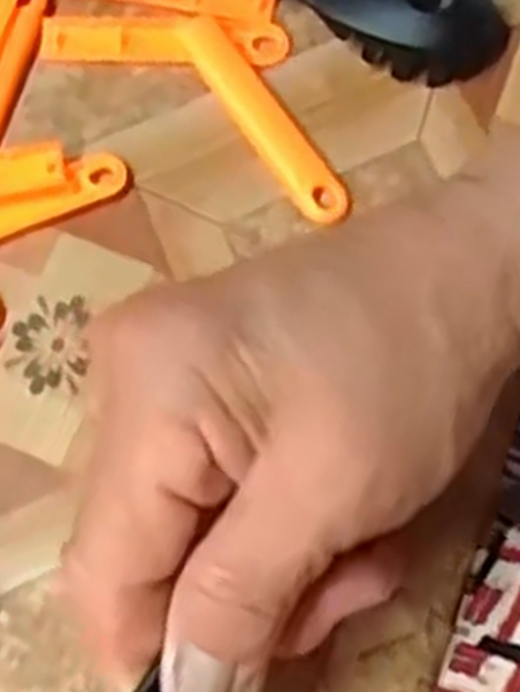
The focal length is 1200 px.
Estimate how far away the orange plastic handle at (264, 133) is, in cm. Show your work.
Opposite edges: (188, 16), (338, 220)
Actual size ~ 7.6 cm
Size in pixels = sqrt((338 - 188)**2 + (220 - 16)**2) = 253 px
Depth = focal length * actual size / size in pixels = 1200 * 7.6 / 253 = 36.0 cm
